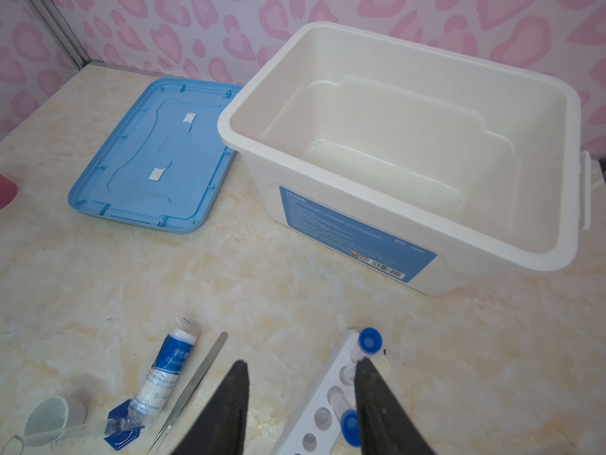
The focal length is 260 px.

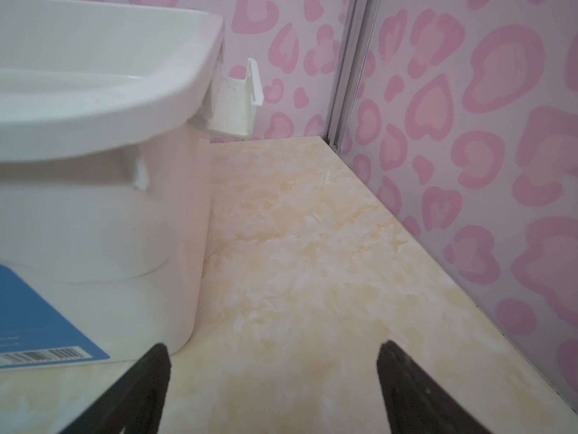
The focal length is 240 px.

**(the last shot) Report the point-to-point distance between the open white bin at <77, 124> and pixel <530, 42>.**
34.4 cm

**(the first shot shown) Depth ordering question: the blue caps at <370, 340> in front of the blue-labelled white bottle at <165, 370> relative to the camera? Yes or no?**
yes

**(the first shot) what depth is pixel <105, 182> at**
44.1 cm

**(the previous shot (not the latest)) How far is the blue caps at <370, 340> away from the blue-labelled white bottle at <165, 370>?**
24.3 cm

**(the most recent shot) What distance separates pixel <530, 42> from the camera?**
23.4 cm

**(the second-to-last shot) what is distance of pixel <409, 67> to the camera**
33.2 cm

